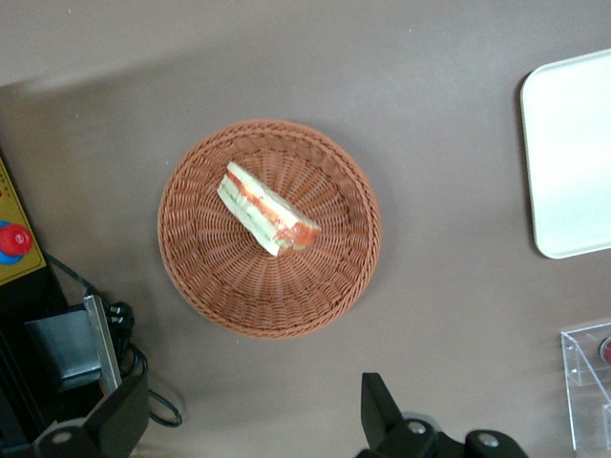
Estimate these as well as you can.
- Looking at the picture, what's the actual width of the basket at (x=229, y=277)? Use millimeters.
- 291 millimeters
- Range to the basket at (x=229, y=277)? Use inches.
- 21.3 inches
